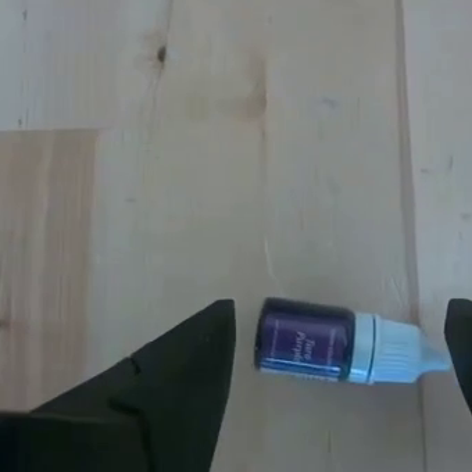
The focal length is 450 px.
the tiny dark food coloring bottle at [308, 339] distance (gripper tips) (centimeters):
1.0
